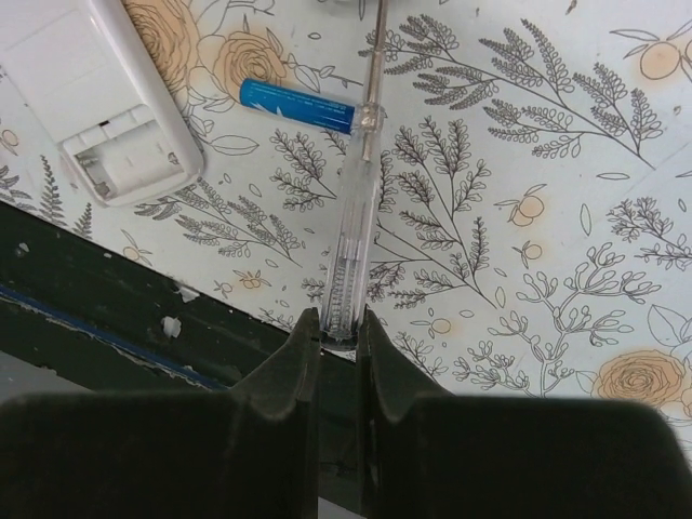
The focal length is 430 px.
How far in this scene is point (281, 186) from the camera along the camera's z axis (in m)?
0.182

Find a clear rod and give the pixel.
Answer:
(356, 216)

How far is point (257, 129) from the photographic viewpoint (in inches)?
6.72

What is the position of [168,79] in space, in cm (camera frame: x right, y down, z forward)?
(-7.1, -7.3, 16.7)

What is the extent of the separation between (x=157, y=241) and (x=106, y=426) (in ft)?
0.633

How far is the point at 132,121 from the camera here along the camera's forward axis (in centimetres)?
16.2

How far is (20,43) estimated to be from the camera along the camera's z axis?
152mm

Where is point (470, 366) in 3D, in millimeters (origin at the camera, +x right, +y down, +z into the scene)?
(63, 51, 213)

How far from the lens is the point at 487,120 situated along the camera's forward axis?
154 mm

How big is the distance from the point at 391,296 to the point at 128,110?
134 mm

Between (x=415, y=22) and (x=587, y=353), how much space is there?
0.529 feet

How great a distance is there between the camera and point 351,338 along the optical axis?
12.5 cm

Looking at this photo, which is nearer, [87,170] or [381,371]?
[381,371]

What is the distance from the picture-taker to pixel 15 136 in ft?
0.634

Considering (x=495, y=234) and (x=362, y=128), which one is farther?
(x=495, y=234)

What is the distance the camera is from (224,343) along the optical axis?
239 millimetres

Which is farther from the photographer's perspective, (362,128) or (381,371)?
(362,128)

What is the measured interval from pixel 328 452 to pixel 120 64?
0.239 meters
